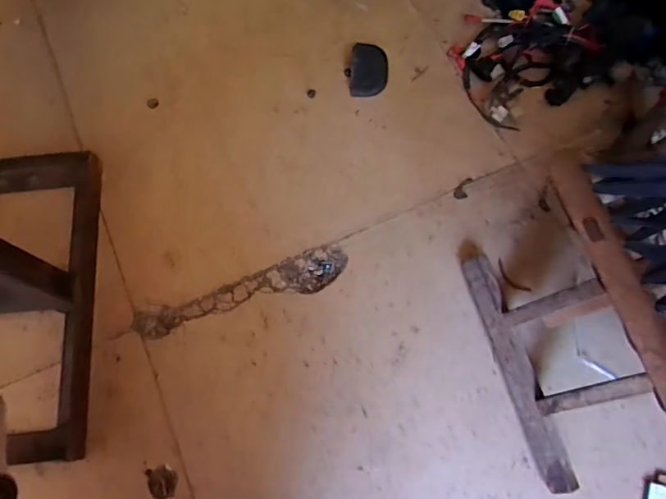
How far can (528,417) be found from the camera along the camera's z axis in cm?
60.7

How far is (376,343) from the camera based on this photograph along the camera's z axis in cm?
65.5

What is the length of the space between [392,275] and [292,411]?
0.227 meters

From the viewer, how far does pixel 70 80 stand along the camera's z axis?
2.684 feet

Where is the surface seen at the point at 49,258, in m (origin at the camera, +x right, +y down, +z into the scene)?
(-0.402, 0.012, 0.695)

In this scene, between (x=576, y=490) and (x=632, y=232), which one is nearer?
(x=632, y=232)

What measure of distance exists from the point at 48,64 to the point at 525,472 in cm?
95.6

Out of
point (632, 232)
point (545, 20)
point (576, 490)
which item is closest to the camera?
point (632, 232)

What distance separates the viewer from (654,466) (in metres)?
0.609

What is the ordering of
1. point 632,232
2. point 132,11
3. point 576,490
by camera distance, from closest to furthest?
1. point 632,232
2. point 576,490
3. point 132,11

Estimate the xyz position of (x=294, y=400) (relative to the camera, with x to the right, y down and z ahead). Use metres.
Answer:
(-0.050, 0.197, 0.639)

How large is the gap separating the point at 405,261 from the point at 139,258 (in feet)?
1.250

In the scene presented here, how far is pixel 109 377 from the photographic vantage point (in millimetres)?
648

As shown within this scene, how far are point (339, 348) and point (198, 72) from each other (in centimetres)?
51.0

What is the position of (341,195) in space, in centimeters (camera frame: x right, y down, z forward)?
(1.3, -8.0, 73.0)

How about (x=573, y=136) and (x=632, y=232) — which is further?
(x=573, y=136)

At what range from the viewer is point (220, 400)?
2.080 ft

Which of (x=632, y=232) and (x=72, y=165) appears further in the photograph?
(x=72, y=165)

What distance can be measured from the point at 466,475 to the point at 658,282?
346mm

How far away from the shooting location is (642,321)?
35.2 centimetres

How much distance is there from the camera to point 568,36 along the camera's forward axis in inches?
30.30

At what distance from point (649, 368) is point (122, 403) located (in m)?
0.588

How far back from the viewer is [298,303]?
67.9cm
